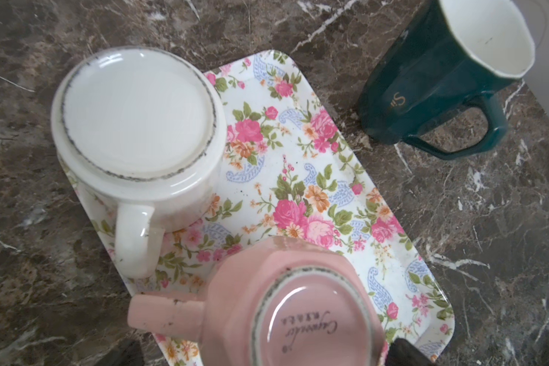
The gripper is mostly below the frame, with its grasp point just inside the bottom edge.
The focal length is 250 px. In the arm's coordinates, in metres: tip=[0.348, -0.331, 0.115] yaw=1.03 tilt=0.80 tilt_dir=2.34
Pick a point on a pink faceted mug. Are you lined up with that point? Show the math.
Pink faceted mug: at (280, 320)
Spot straight below the gripper: (262, 356)
Error right in the image ≈ 0.001 m
Error up in the image ≈ 0.014 m
Image right, in the arm's axes = (cos(yaw), sin(yaw)) = (cos(1.03), sin(1.03)) = (0.515, 0.857)
Image up, in the arm's axes = (-sin(yaw), cos(yaw)) = (-0.857, 0.515)
Move = error right × image right + error up × image up = 0.001 × (0.515, 0.857) + 0.014 × (-0.857, 0.515) = (-0.011, 0.008) m
Target = tip + move = (0.348, -0.331) + (-0.011, 0.008) = (0.337, -0.323) m
Distance to move = √((-0.011)² + 0.008²) = 0.014 m
Lined up (within 0.02 m)? 0.014 < 0.02, so yes
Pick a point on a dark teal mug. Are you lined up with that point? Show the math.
Dark teal mug: at (464, 49)
Spot straight below the gripper: (262, 356)
Error right in the image ≈ 0.129 m
Error up in the image ≈ 0.159 m
Image right, in the arm's axes = (cos(yaw), sin(yaw)) = (cos(1.03), sin(1.03)) = (0.515, 0.857)
Image up, in the arm's axes = (-sin(yaw), cos(yaw)) = (-0.857, 0.515)
Move = error right × image right + error up × image up = 0.129 × (0.515, 0.857) + 0.159 × (-0.857, 0.515) = (-0.070, 0.192) m
Target = tip + move = (0.348, -0.331) + (-0.070, 0.192) = (0.278, -0.139) m
Distance to move = √((-0.070)² + 0.192²) = 0.204 m
Lined up (within 0.02 m)? 0.204 ≥ 0.02, so no
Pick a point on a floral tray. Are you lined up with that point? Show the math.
Floral tray: at (298, 189)
Spot straight below the gripper: (262, 356)
Error right in the image ≈ 0.059 m
Error up in the image ≈ 0.107 m
Image right, in the arm's axes = (cos(yaw), sin(yaw)) = (cos(1.03), sin(1.03)) = (0.515, 0.857)
Image up, in the arm's axes = (-sin(yaw), cos(yaw)) = (-0.857, 0.515)
Move = error right × image right + error up × image up = 0.059 × (0.515, 0.857) + 0.107 × (-0.857, 0.515) = (-0.061, 0.106) m
Target = tip + move = (0.348, -0.331) + (-0.061, 0.106) = (0.287, -0.225) m
Distance to move = √((-0.061)² + 0.106²) = 0.122 m
Lined up (within 0.02 m)? 0.122 ≥ 0.02, so no
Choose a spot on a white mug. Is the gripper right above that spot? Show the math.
White mug: at (139, 127)
Spot straight below the gripper: (262, 356)
Error right in the image ≈ -0.057 m
Error up in the image ≈ 0.094 m
Image right, in the arm's axes = (cos(yaw), sin(yaw)) = (cos(1.03), sin(1.03)) = (0.515, 0.857)
Image up, in the arm's axes = (-sin(yaw), cos(yaw)) = (-0.857, 0.515)
Move = error right × image right + error up × image up = -0.057 × (0.515, 0.857) + 0.094 × (-0.857, 0.515) = (-0.110, 0.000) m
Target = tip + move = (0.348, -0.331) + (-0.110, 0.000) = (0.238, -0.331) m
Distance to move = √((-0.110)² + 0.000²) = 0.110 m
Lined up (within 0.02 m)? 0.110 ≥ 0.02, so no
